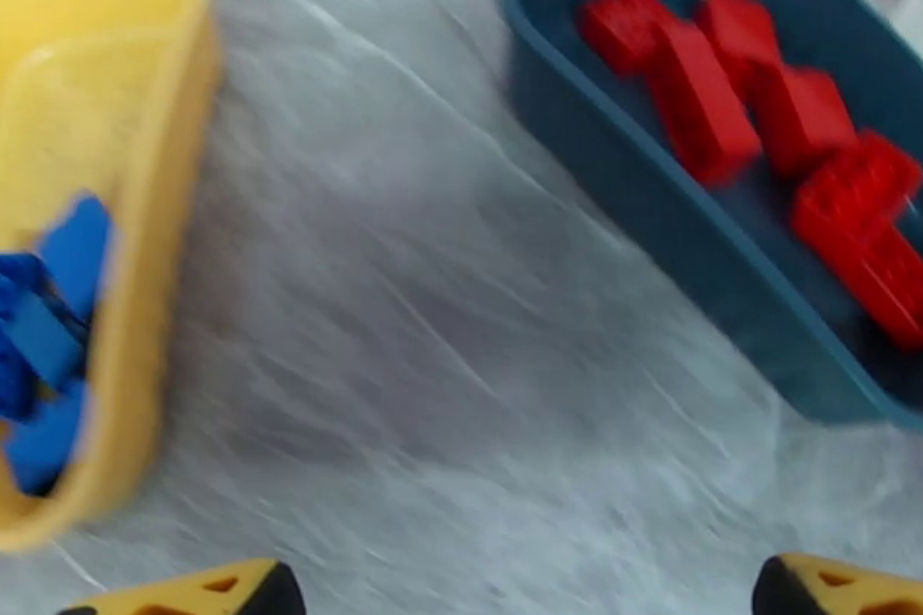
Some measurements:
Of the two upright gridlines in a rule-of-thirds overlay, which one, left or right, is closer to the dark teal tray seen at <653, 210>?
1) right
2) left
1
With pixel x increasing to the right, is the dark teal tray seen at <653, 210>'s x-coordinate minus the image centre's x positive or negative?
1) negative
2) positive
2
